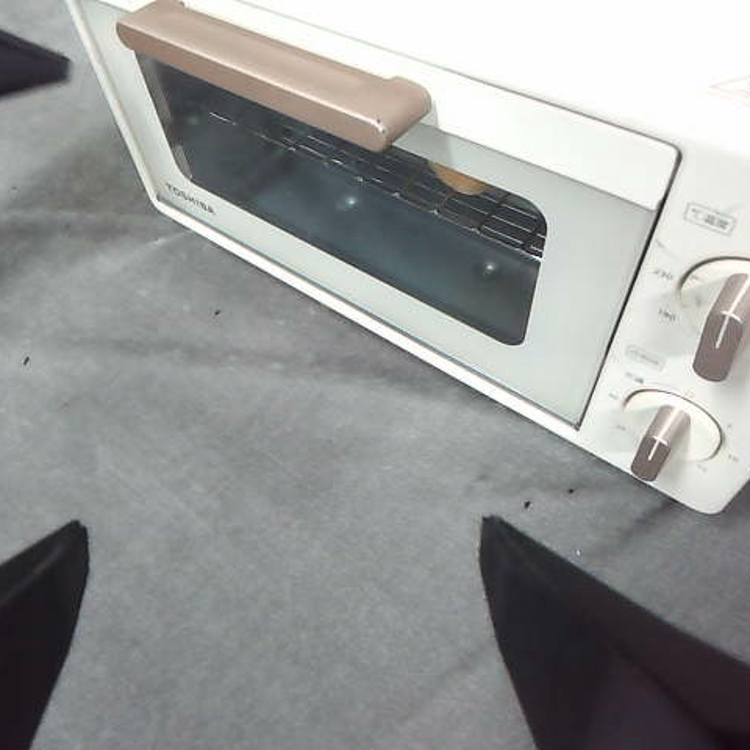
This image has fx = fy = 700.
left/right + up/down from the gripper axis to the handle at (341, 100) The sideways and vertical offset from the gripper's axis to the handle at (341, 100) is 0.019 m to the right and 0.072 m up.
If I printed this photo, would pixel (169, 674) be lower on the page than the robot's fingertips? Yes.
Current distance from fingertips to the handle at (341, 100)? The handle at (341, 100) lies roughly 0.171 m from the fingertips.
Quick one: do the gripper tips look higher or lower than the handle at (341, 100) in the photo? In the photo, the gripper tips appear lower than the handle at (341, 100).
